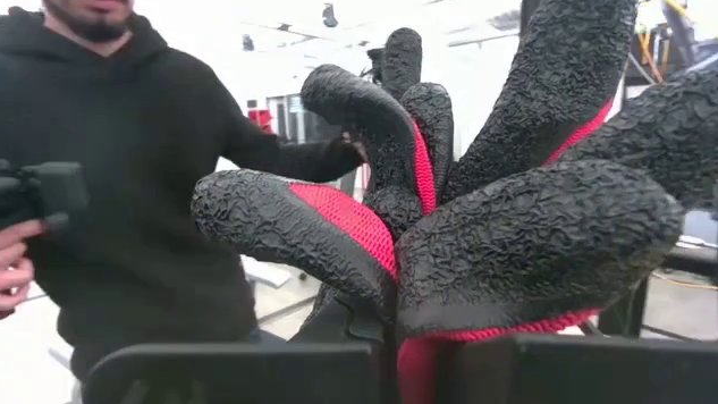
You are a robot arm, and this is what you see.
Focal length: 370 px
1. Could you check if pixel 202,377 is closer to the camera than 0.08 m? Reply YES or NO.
YES
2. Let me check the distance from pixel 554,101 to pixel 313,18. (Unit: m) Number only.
5.007
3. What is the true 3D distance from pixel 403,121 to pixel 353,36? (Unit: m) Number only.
5.226
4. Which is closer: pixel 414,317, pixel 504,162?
pixel 414,317
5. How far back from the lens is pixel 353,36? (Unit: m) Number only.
4.849
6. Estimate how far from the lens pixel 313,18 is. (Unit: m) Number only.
4.524
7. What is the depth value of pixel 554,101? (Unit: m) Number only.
0.087
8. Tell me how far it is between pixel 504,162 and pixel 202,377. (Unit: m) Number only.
0.083
